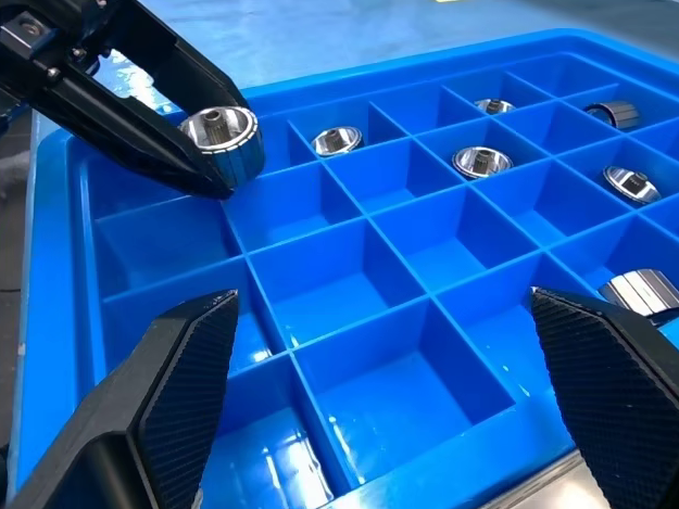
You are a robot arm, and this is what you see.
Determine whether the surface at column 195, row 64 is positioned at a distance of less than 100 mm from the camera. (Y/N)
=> N
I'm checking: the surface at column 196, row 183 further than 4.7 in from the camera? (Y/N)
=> Y
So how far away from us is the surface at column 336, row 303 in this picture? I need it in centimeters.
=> approx. 19.7 cm
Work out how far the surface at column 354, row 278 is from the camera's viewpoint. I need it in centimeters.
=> approx. 20.5 cm
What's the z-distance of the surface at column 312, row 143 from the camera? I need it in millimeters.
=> approx. 250 mm
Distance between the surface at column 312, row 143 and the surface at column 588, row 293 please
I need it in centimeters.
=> approx. 16.3 cm
